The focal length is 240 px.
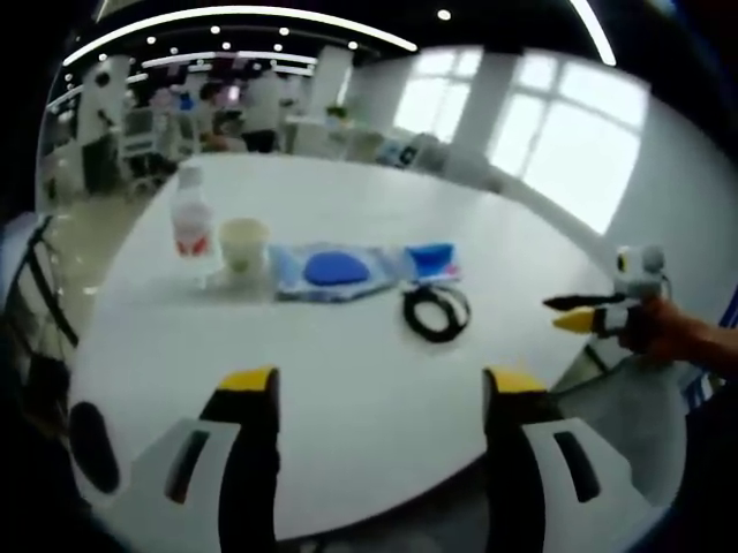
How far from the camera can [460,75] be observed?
266.6 cm

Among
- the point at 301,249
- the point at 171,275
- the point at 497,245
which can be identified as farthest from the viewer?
the point at 497,245

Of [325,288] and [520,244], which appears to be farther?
[520,244]

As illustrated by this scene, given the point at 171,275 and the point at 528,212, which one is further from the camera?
the point at 528,212

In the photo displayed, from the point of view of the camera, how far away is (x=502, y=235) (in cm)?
85.3

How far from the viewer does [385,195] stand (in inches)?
31.45

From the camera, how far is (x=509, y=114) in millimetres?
2202

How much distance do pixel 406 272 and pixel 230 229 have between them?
29.7cm

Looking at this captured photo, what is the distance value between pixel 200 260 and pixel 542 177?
9.397 ft

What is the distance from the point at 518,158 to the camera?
7.433 feet

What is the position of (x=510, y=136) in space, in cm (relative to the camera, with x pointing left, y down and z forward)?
(-156.3, -158.5, 227.6)

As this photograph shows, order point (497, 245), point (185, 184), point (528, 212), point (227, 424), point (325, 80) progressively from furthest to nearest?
point (325, 80) → point (528, 212) → point (497, 245) → point (185, 184) → point (227, 424)

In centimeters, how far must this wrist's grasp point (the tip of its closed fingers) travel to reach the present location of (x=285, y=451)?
14.4

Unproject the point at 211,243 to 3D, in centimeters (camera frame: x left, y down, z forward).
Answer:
(20.7, -3.4, 25.5)

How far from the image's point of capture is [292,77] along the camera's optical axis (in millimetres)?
3755

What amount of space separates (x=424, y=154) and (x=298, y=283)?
2.288 m

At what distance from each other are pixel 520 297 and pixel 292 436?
1.754 ft

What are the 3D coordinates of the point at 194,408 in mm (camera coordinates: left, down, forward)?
(178, 134, 160)

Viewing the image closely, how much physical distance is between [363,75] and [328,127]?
3.442 metres

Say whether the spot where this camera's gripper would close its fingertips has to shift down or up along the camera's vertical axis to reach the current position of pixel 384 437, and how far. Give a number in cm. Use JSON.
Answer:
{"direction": "down", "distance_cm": 11.5}

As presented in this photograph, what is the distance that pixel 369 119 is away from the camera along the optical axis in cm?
434.2

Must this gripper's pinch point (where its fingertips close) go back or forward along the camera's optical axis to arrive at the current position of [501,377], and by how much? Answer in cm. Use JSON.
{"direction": "back", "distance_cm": 3.5}

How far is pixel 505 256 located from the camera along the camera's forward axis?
2.259 ft

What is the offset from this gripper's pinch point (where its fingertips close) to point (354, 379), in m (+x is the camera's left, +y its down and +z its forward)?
(0.023, 0.070, 0.128)

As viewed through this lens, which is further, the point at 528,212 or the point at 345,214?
the point at 528,212

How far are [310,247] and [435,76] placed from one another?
4.283m

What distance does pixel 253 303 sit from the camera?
293 millimetres
